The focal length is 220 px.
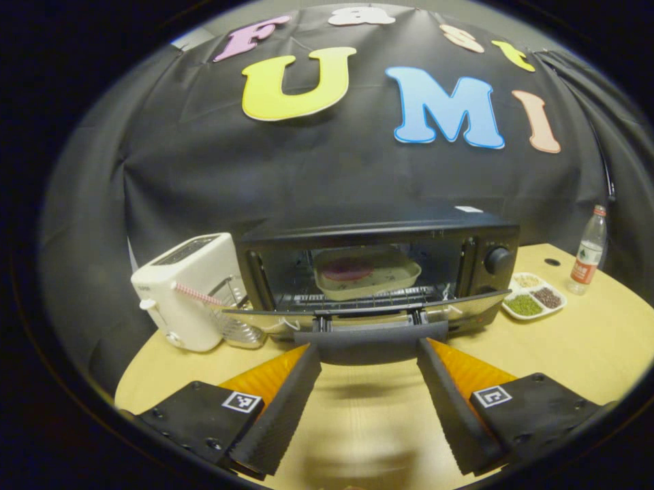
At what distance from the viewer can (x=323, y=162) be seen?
507 millimetres

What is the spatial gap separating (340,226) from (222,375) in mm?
322

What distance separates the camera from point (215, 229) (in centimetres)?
58.2

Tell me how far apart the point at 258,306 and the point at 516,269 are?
60.6 cm

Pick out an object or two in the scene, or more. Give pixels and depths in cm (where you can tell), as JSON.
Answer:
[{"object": "light wooden table", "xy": [593, 341]}, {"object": "plastic bottle", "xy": [589, 252]}, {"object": "beige tray", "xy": [366, 275]}, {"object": "white toaster", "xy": [188, 300], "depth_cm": 28.4}, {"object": "black electric oven", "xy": [375, 232], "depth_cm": 21.9}]

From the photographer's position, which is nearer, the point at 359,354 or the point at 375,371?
the point at 359,354

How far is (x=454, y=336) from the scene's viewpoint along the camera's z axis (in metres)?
0.28

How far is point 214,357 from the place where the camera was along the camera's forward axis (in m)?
0.30

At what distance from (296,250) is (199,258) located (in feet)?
0.69

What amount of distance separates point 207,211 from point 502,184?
2.881 feet

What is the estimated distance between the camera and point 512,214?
1.613ft

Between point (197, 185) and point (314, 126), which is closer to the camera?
point (314, 126)

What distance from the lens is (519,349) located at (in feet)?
0.64

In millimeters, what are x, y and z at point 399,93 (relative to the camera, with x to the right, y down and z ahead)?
(171, -470, 427)

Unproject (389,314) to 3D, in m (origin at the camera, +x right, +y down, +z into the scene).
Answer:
(0.044, 0.058, 0.146)

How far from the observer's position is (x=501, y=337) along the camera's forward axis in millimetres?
236

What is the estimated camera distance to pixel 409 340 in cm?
13.2

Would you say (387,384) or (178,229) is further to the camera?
(178,229)
